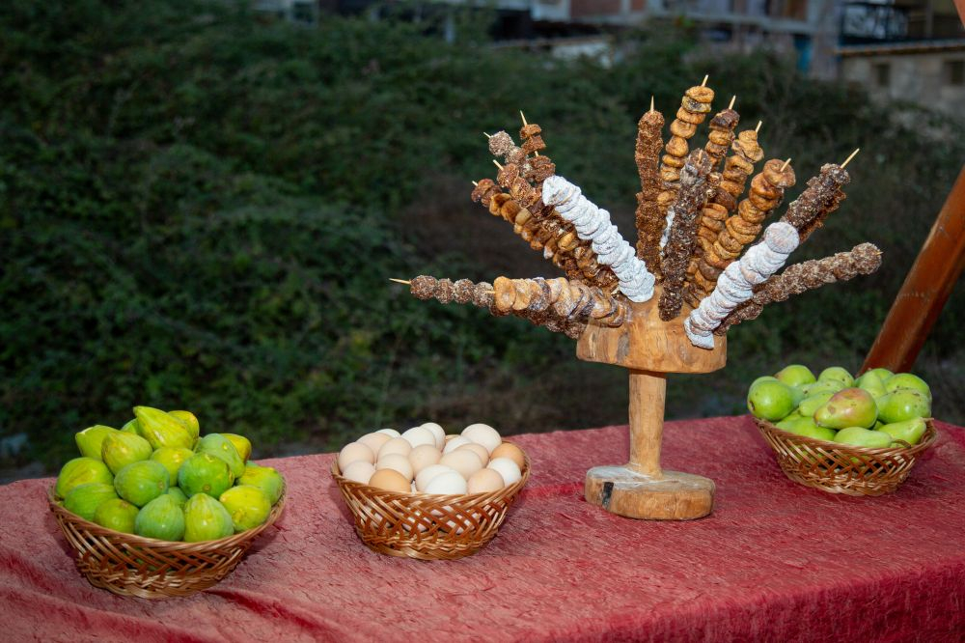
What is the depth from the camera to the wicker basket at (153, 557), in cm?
142.0
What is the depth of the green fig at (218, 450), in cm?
157.6
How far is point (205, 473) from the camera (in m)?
1.477
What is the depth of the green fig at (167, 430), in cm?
157.7
